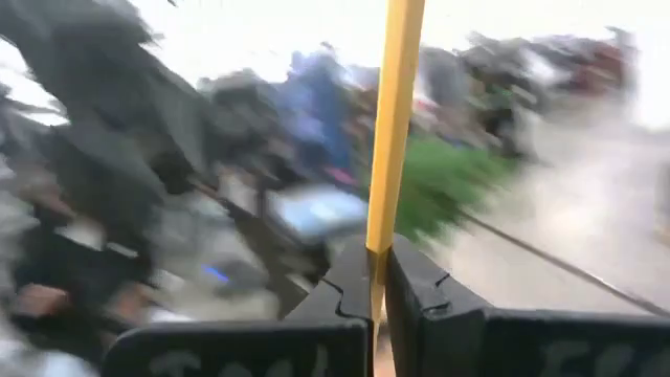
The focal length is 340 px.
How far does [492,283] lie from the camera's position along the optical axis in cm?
237.6

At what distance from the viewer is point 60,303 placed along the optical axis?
0.587 m

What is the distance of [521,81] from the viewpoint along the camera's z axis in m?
4.297

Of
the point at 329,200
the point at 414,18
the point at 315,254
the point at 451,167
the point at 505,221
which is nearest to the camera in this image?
the point at 414,18

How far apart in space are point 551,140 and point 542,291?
3.136 meters

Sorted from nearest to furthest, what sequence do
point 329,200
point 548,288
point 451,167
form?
point 451,167 → point 329,200 → point 548,288

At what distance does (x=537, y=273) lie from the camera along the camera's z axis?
2.379 meters

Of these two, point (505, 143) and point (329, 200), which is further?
point (505, 143)

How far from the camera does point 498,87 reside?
13.989 feet

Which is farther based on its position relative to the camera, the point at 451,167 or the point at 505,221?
the point at 505,221

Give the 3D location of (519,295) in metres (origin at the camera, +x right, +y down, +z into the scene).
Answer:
(1.195, 0.683, 2.187)

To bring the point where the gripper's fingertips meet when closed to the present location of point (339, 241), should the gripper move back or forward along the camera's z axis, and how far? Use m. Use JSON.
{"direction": "forward", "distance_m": 0.972}

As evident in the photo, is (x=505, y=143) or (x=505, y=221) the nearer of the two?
(x=505, y=221)

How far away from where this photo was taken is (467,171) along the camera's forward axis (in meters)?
0.524

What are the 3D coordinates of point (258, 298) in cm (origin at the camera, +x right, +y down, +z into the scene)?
(-23.6, 33.0, 103.3)

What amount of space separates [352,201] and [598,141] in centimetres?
479.7

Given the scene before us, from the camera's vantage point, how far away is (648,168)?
151.83 inches

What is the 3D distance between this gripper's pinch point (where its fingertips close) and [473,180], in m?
0.460

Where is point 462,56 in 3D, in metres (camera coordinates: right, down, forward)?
(1.538, -1.631, 4.102)

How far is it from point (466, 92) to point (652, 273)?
2.739m

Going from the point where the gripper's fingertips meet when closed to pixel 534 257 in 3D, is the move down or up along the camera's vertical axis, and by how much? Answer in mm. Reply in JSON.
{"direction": "down", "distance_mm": 494}

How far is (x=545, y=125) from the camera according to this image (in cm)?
452.2

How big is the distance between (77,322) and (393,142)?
0.752 meters

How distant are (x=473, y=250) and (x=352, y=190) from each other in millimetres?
2292

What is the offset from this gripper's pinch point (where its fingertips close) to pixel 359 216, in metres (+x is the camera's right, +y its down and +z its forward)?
(0.070, 0.067, 1.023)

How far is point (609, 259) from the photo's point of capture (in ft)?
7.747

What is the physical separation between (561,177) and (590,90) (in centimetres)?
132.1
